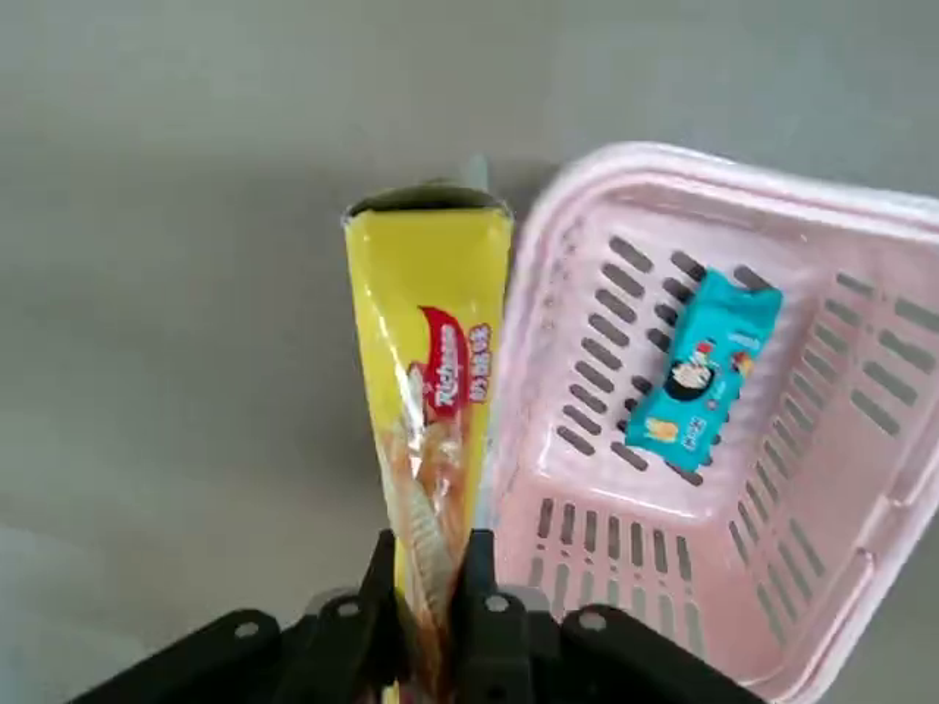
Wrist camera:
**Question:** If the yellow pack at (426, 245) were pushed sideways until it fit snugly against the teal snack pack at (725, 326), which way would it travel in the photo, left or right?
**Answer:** Right.

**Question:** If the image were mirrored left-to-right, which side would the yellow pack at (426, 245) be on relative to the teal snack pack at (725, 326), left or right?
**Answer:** Right.

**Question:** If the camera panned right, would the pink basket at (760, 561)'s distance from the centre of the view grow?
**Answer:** No.

